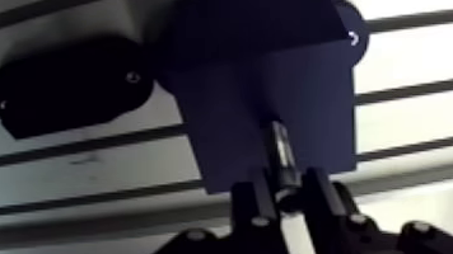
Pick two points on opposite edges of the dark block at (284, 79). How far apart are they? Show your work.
Real size ≈ 7.4 cm
Edges: (176, 98), (354, 67)
Apparent size = √((354 - 176)² + (98 - 67)²) = 181 px
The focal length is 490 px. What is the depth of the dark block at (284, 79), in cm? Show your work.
Distance from the camera = focal length × real size / apparent size = 490 × 7.4 / 181 = 20.0 cm
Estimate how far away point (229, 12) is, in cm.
22.0
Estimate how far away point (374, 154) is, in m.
0.321
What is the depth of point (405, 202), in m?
0.336
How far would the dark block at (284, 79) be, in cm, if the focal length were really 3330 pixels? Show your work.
Distance from the camera = focal length × real size / apparent size = 3330 × 7.4 / 181 = 136.1 cm
